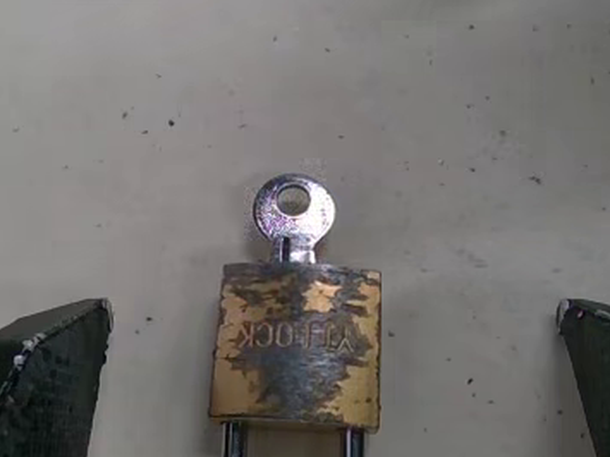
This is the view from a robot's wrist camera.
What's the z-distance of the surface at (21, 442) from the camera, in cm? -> Depth: 6.8 cm.
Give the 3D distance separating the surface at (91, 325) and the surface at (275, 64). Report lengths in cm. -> Best guess: 6.1 cm.
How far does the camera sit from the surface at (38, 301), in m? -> 0.108 m.
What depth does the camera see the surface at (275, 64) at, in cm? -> It's roughly 12.9 cm from the lens.
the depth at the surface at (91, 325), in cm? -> That's 9.5 cm.
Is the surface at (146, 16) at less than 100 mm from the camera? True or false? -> false
